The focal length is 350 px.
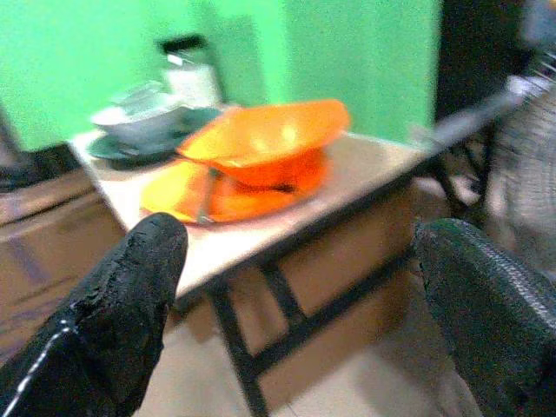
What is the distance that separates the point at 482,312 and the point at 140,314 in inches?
2.69

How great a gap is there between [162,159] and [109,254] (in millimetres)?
488

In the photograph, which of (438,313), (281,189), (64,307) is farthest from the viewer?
(281,189)

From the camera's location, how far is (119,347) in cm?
6.4

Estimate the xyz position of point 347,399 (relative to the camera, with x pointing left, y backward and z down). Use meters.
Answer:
(-0.160, -0.810, 0.451)

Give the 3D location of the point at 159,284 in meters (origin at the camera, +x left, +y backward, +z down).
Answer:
(0.027, -0.079, 0.018)

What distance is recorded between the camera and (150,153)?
51.9cm

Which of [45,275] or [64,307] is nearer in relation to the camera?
[64,307]

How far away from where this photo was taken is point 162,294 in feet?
0.262

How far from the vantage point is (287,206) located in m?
0.376

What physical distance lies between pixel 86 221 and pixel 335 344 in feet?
2.209

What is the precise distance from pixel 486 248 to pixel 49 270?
99.2cm

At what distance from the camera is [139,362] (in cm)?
6.8

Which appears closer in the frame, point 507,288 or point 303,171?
point 507,288

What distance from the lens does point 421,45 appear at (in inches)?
15.46

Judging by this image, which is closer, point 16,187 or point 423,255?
point 423,255

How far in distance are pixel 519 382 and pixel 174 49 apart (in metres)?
0.802

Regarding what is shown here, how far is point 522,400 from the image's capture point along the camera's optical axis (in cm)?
6.2

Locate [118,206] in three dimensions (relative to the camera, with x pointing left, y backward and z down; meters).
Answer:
(0.191, -0.421, 0.002)

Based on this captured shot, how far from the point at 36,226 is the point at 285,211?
716mm

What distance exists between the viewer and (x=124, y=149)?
1.811ft

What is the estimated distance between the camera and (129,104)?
55.0cm

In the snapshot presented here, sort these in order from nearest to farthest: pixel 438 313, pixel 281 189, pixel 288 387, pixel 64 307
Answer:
pixel 64 307 → pixel 438 313 → pixel 281 189 → pixel 288 387
